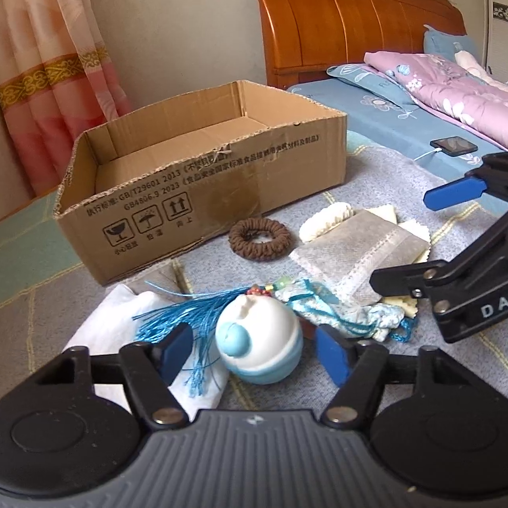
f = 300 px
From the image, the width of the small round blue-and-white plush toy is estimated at 4 cm.
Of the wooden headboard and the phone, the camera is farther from the wooden headboard.
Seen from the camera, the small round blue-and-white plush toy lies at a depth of 13 cm.
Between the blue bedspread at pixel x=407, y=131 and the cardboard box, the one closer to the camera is the cardboard box.
